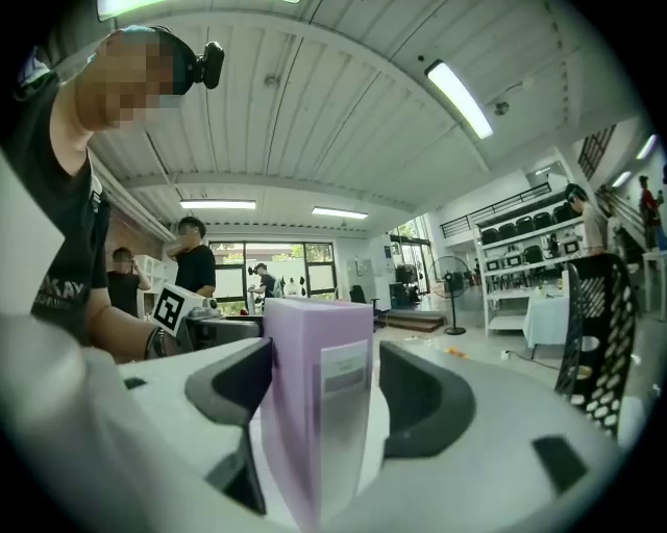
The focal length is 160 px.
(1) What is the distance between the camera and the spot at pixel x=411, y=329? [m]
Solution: 3.06 metres
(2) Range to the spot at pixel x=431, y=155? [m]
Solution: 1.84 metres
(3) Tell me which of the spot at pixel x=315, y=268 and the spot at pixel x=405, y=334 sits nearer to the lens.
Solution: the spot at pixel x=405, y=334
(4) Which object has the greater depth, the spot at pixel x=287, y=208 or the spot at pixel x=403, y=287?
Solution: the spot at pixel x=403, y=287
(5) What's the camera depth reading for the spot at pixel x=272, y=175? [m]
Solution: 2.18 metres
